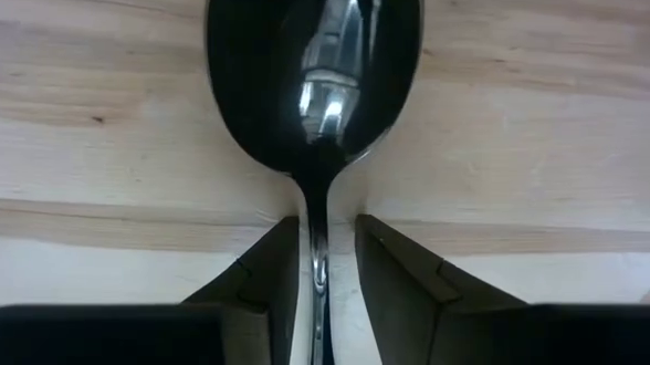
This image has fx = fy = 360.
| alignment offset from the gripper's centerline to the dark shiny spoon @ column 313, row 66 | left: 0.006 m and up: 0.049 m |
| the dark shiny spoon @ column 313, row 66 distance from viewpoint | 0.086 m |
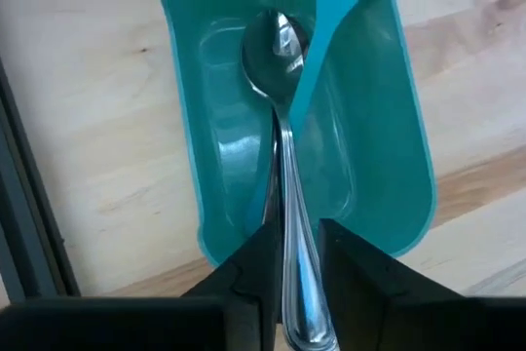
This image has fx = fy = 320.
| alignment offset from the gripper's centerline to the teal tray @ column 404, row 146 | right: 0.051 m and up: 0.019 m |
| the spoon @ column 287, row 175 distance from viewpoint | 0.136 m |
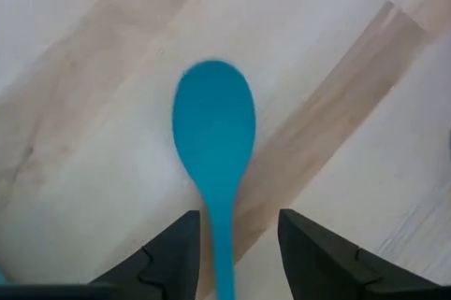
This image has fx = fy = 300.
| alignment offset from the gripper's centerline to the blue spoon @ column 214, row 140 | left: 0.011 m and up: 0.023 m |
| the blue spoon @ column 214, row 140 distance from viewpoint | 0.129 m |
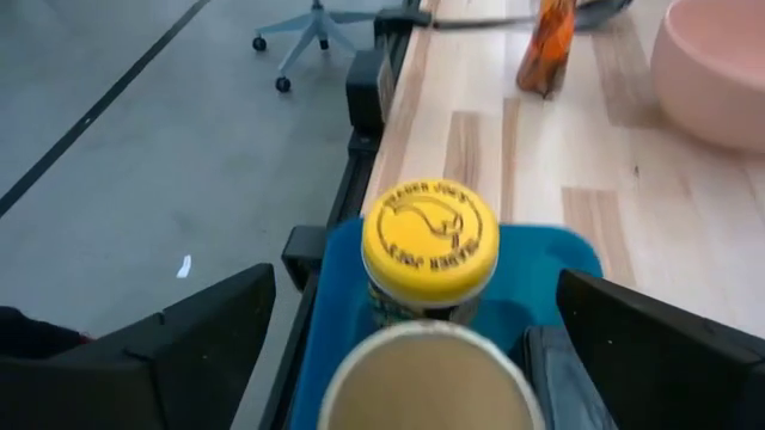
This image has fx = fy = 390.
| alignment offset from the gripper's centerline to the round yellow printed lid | right: 0.006 m and up: 0.001 m |
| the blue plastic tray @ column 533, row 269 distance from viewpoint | 0.196 m |
